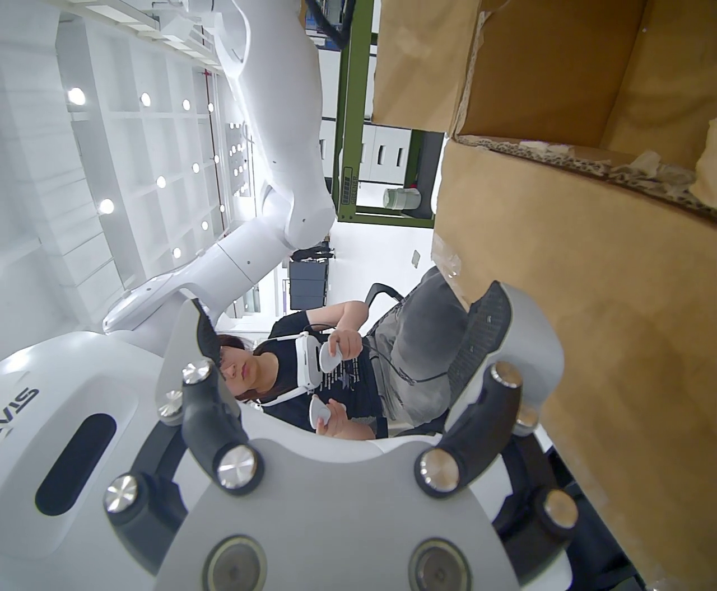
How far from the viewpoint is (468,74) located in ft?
0.67

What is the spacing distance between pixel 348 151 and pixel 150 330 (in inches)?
26.70

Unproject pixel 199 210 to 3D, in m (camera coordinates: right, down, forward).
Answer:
(-3.450, -1.732, 6.227)

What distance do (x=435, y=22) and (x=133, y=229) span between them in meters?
5.92

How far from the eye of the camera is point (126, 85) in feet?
13.79

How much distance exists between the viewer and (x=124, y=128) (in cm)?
427.7

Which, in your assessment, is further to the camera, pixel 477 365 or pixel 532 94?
pixel 532 94

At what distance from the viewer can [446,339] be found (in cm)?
62.5

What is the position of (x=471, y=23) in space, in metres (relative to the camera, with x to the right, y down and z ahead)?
(0.100, -0.205, 0.192)

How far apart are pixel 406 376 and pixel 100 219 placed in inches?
217.79

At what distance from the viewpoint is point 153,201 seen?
5026 millimetres

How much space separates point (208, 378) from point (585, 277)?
155mm

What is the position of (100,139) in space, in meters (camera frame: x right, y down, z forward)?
(-3.827, -2.255, 3.925)

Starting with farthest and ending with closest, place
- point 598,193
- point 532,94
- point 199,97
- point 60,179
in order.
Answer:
1. point 199,97
2. point 60,179
3. point 532,94
4. point 598,193

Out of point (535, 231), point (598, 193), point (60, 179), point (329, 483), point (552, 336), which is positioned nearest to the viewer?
point (329, 483)

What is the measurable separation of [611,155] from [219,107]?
26.576 feet

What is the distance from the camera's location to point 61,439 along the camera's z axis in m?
0.17

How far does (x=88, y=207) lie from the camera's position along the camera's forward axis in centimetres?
391.1

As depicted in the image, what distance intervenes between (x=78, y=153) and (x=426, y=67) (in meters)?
5.56

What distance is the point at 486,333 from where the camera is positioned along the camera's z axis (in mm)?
86

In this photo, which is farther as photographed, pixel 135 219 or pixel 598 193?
pixel 135 219

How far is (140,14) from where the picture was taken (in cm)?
378.2

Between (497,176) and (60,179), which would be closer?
(497,176)
